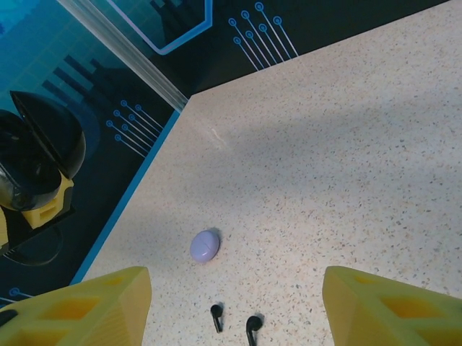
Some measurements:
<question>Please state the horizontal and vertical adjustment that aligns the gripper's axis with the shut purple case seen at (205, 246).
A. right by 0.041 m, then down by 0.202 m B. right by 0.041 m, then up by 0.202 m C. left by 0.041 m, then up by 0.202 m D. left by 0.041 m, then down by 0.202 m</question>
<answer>D.</answer>
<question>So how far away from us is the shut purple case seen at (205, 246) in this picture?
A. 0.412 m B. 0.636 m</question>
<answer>A.</answer>
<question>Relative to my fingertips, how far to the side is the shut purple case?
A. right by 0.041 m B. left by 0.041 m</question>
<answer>B.</answer>
